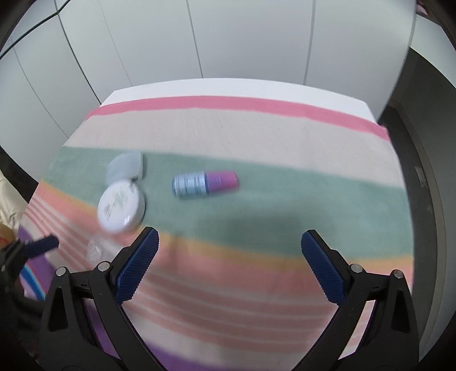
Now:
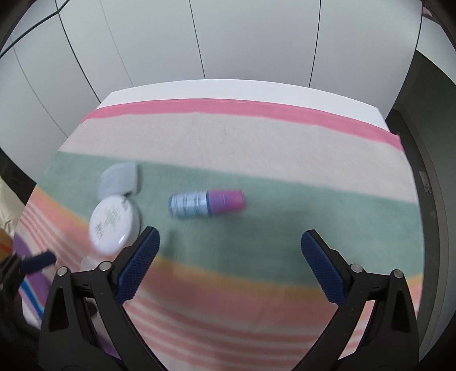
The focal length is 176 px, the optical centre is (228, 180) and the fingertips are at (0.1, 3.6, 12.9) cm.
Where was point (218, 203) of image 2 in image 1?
[215, 183]
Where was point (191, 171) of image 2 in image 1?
[190, 158]
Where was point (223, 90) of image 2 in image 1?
[219, 88]
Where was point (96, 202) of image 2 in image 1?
[104, 188]
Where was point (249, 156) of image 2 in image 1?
[243, 144]
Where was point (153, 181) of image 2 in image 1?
[157, 167]
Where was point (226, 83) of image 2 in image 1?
[222, 82]
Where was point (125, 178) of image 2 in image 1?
[132, 164]
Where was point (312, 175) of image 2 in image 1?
[301, 161]
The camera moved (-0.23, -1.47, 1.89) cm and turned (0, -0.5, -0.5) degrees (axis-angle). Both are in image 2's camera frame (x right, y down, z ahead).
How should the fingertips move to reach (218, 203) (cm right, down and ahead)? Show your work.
Same point in image 1: (215, 183)
Lens distortion: small
With the camera's turn undone = (215, 183) rotated by (0, 0.5, 0.5) degrees = (217, 183)
Disparity in y = 183 - 203 = -20 px
Pixels from centre = 183 - 180 = 3 px
Depth = (focal length · move down - pixels from centre · move ahead) / disparity = (176 · (-1.47) - 3 · 1.89) / (-20) = (-258.72 - 5.67) / (-20) = -264.39 / (-20) = 13.2 cm
Right of the camera = (x - centre x) · depth / focal length = (218 - 228) · 13.2 / 176 = -0.8 cm
Down from the camera = (y - centre y) · depth / focal length = (203 - 180) · 13.2 / 176 = 1.7 cm
Offset = (right, down, depth) - fingertips = (-0.8, 1.7, 13.2) - (0.1, 3.6, 12.9) = (-0.9, -1.9, 0.3) cm
Would the fingertips close on that exact spot? maybe
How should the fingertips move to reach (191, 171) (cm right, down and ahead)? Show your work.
Same point in image 1: (190, 158)
Lens distortion: small
With the camera's turn undone = (190, 158) rotated by (0, 0.5, 0.5) degrees = (192, 158)
Disparity in y = 158 - 171 = -13 px
Pixels from centre = 158 - 180 = -22 px
Depth = (focal length · move down - pixels from centre · move ahead) / disparity = (176 · (-1.47) - (-22) · 1.89) / (-13) = (-258.72 - (-41.58)) / (-13) = -217.14 / (-13) = 16.7 cm
Right of the camera = (x - centre x) · depth / focal length = (191 - 228) · 16.7 / 176 = -3.5 cm
Down from the camera = (y - centre y) · depth / focal length = (171 - 180) · 16.7 / 176 = -0.9 cm
Offset = (right, down, depth) - fingertips = (-3.5, -0.9, 16.7) - (0.1, 3.6, 12.9) = (-3.6, -4.5, 3.8) cm
Would the fingertips close on that exact spot? no
